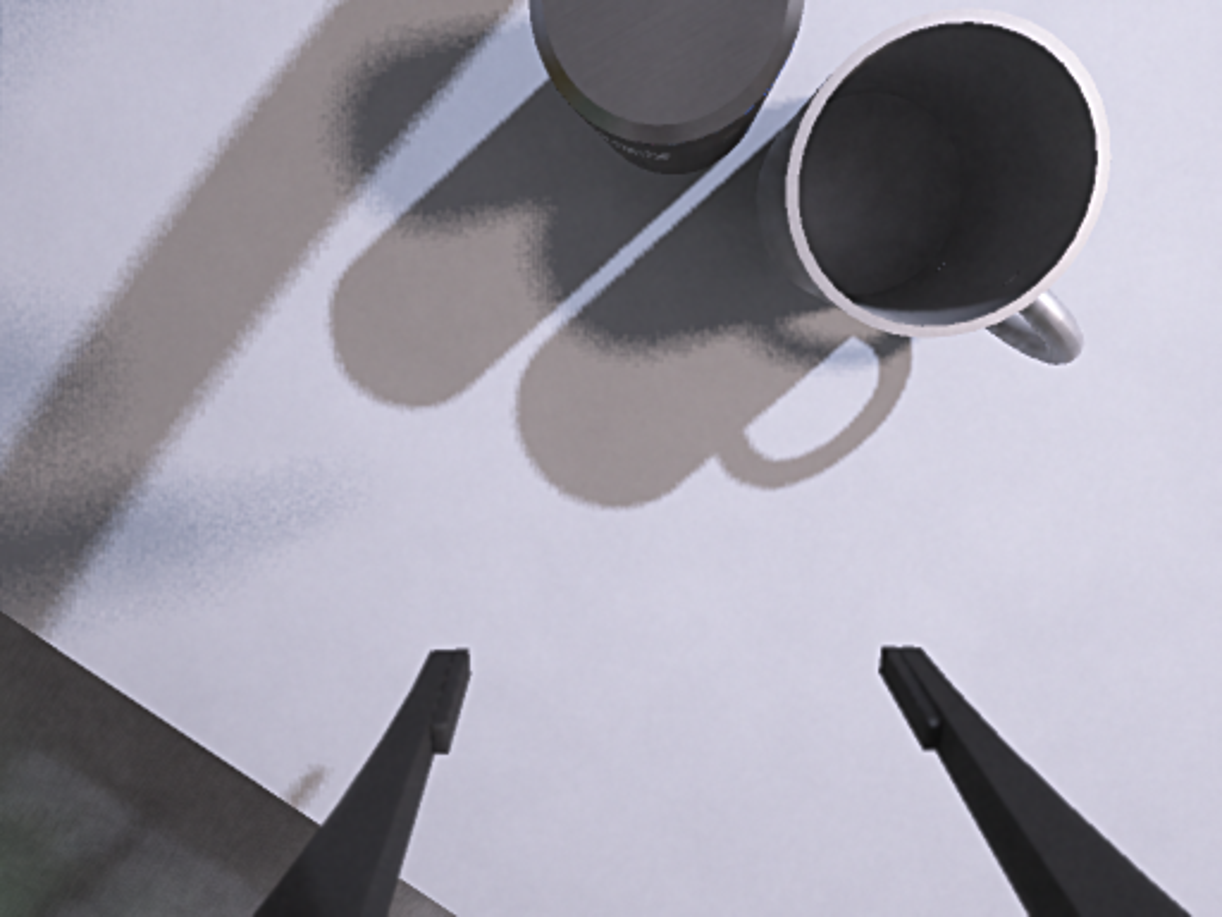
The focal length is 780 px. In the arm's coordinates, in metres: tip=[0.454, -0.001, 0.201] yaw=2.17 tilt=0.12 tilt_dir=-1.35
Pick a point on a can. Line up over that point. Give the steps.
Can: pixel (667, 70)
Spot straight below the gripper: (687, 382)
Error right in the picture ≈ -0.006 m
Error up in the picture ≈ 0.099 m
Picture right, in the arm's axes = (cos(yaw), sin(yaw)) = (cos(2.17), sin(2.17)) = (-0.564, 0.826)
Picture up, in the arm's axes = (-sin(yaw), cos(yaw)) = (-0.826, -0.564)
Move = error right × picture right + error up × picture up = -0.006 × (-0.564, 0.826) + 0.099 × (-0.826, -0.564) = (-0.078, -0.061) m
New position = tip + move = (0.454, -0.001) + (-0.078, -0.061) = (0.376, -0.062) m
Length of the move = √((-0.078)² + (-0.061)²) = 0.099 m
Already lined up (within 0.02 m)? 0.099 ≥ 0.02, so no
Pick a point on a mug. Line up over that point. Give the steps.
Mug: pixel (943, 182)
Spot straight below the gripper: (687, 382)
Error right in the picture ≈ 0.094 m
Error up in the picture ≈ 0.080 m
Picture right, in the arm's axes = (cos(yaw), sin(yaw)) = (cos(2.17), sin(2.17)) = (-0.564, 0.826)
Picture up, in the arm's axes = (-sin(yaw), cos(yaw)) = (-0.826, -0.564)
Move = error right × picture right + error up × picture up = 0.094 × (-0.564, 0.826) + 0.080 × (-0.826, -0.564) = (-0.119, 0.033) m
New position = tip + move = (0.454, -0.001) + (-0.119, 0.033) = (0.335, 0.032) m
Length of the move = √((-0.119)² + 0.033²) = 0.123 m
Already lined up (within 0.02 m)? 0.123 ≥ 0.02, so no
